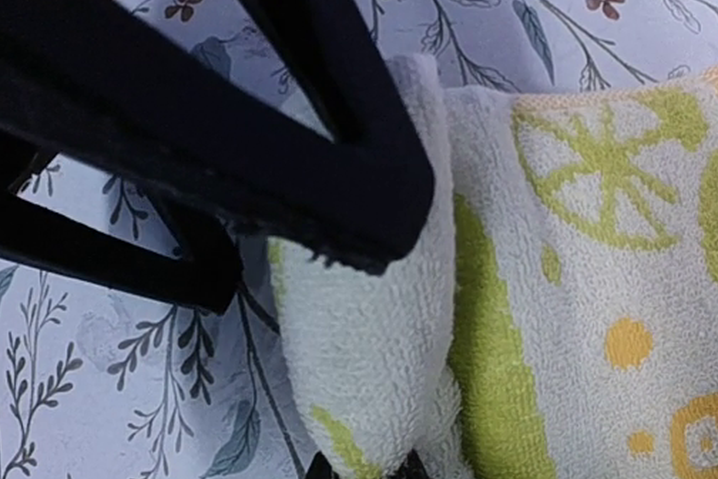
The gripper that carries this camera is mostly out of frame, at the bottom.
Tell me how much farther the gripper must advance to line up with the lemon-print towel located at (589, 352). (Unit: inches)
0.5 inches.
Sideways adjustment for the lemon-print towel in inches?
Right by 1.9 inches.
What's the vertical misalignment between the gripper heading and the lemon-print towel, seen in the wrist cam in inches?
Up by 0.8 inches.
